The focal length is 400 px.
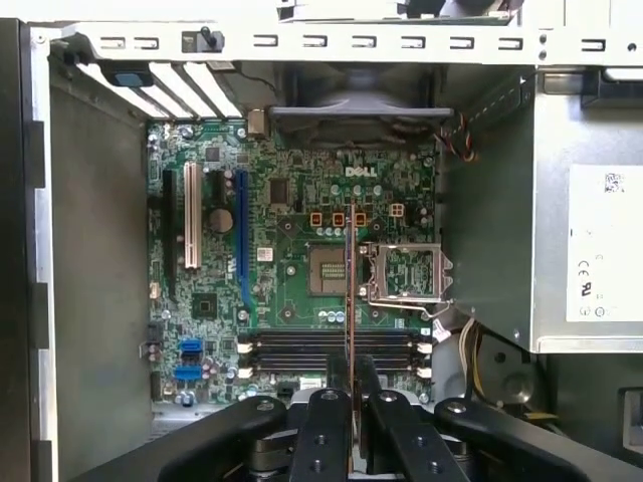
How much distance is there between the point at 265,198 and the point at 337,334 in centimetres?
13.1

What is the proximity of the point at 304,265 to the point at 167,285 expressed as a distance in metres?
0.12

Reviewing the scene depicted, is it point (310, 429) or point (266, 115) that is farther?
point (266, 115)

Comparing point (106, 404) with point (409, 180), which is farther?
point (409, 180)

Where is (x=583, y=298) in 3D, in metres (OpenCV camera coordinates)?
(0.132, 0.027, 0.199)

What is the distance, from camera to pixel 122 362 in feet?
0.99

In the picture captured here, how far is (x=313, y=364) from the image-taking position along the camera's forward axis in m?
0.34

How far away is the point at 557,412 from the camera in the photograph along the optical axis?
337 mm

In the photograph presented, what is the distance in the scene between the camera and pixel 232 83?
0.24 meters

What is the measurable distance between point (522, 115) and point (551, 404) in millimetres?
269

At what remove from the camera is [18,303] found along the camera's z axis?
18.2cm

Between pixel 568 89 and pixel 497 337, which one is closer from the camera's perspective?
pixel 568 89

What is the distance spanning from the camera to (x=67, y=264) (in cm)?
23.8

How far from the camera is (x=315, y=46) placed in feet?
0.58

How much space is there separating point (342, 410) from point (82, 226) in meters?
0.22

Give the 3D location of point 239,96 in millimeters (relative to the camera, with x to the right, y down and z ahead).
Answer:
(-57, -102, 271)

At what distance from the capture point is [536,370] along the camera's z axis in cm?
35.4

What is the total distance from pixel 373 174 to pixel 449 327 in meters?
0.15

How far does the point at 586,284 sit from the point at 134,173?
32.1 centimetres

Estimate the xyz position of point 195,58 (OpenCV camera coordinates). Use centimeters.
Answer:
(-5.7, -8.4, 17.8)

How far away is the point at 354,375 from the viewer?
0.481ft

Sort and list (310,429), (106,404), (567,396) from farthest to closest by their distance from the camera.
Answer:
(567,396) → (106,404) → (310,429)

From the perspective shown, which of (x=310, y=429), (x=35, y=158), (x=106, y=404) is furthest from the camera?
(x=106, y=404)
